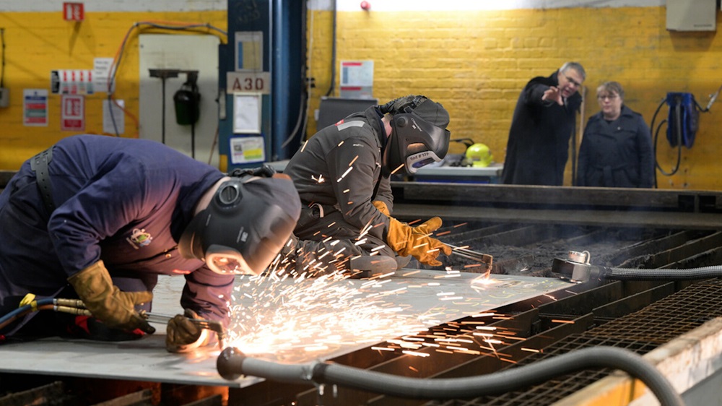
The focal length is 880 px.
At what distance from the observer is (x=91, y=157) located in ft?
8.46

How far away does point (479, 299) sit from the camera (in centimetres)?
349

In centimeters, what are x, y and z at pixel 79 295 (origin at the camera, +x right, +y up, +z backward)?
(-78, -26, -244)

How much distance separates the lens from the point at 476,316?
3299mm

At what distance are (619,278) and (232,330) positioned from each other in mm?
1785

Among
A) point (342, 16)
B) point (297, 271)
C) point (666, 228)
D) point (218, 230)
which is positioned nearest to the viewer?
point (218, 230)

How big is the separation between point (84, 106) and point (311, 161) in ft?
25.0

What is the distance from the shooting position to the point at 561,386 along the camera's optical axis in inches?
90.8

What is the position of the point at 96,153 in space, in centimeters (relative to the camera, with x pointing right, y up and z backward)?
(-78, 15, -259)

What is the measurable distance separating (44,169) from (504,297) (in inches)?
72.3

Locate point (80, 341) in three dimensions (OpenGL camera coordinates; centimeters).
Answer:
(-86, -42, -271)

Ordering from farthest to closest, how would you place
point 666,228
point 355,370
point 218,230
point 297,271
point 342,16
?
point 342,16 → point 666,228 → point 297,271 → point 218,230 → point 355,370

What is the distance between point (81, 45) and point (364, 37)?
11.8ft

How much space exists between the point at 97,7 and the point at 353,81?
339cm

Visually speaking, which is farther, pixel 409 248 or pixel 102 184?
pixel 409 248

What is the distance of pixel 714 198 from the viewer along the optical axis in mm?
6188

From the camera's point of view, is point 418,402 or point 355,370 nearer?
point 355,370

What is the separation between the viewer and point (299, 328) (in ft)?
9.50

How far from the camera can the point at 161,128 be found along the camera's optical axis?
35.2ft

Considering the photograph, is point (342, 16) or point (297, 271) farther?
point (342, 16)

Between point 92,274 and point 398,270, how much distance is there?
88.5 inches

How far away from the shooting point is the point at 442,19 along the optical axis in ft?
32.2

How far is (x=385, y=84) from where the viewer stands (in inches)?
396
